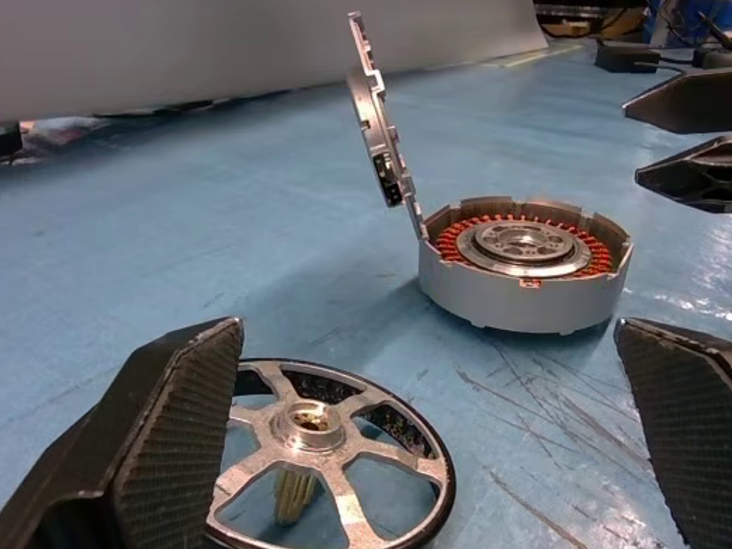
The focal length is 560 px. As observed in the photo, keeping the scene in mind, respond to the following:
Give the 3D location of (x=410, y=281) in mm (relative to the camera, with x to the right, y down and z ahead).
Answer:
(23, 4, 276)

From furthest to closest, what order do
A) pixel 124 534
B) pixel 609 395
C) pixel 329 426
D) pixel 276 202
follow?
pixel 276 202
pixel 609 395
pixel 329 426
pixel 124 534

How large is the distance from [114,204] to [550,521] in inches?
12.76

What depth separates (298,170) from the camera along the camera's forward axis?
1.398 feet

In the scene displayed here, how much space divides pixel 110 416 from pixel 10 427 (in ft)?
0.490

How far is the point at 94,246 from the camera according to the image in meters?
0.308

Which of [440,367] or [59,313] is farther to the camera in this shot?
[59,313]

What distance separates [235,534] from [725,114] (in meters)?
0.253

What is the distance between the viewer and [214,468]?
90mm

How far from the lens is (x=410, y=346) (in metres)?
0.228

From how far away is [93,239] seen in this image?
31.7cm

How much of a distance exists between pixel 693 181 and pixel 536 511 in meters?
0.131

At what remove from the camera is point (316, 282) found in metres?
0.274

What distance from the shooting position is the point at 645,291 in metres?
0.269

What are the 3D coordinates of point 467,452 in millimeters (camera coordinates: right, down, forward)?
(33, 58, 175)

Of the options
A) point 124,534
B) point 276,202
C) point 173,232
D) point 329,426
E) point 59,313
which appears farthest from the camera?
point 276,202

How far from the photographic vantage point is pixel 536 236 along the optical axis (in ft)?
0.829

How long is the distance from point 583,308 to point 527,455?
0.236ft

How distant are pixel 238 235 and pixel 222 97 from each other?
1.110 ft

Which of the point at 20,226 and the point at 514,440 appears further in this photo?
the point at 20,226

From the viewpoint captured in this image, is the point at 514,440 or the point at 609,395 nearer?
the point at 514,440

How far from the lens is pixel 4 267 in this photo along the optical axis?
28.7 cm

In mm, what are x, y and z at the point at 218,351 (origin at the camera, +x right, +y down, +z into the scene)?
(-25, 13, 94)
